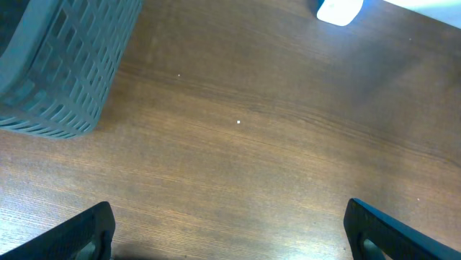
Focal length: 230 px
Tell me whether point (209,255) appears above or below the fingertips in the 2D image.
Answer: below
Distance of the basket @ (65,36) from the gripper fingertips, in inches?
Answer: 10.2
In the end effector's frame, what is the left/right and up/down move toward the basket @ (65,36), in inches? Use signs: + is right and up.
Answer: (-6.8, 2.1)
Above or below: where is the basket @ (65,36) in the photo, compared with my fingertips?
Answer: above
